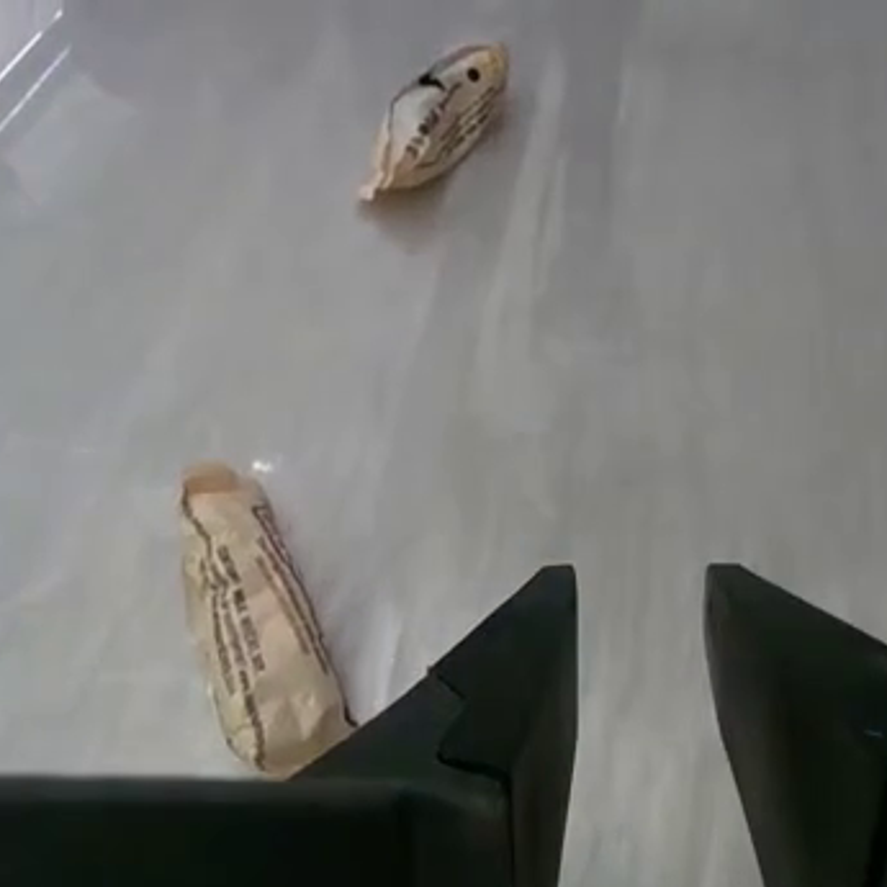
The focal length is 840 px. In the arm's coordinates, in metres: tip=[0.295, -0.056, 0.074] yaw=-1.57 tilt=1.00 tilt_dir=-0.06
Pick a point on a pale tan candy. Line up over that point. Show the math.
Pale tan candy: at (443, 106)
Where the gripper would land: (572, 796)
Offset right in the image ≈ -0.046 m
Offset up in the image ≈ 0.212 m
Image right, in the arm's axes = (cos(yaw), sin(yaw)) = (cos(-1.57), sin(-1.57)) = (0.001, -1.000)
Image up, in the arm's axes = (-sin(yaw), cos(yaw)) = (1.000, 0.001)
Move = offset right * image right + offset up * image up = -0.046 * (0.001, -1.000) + 0.212 * (1.000, 0.001) = (0.212, 0.046) m
Target = tip + move = (0.295, -0.056) + (0.212, 0.046) = (0.507, -0.010) m
Length of the move = sqrt(0.212^2 + 0.046^2) = 0.217 m
Lined up before moving (within 0.02 m)? 0.217 >= 0.02, so no
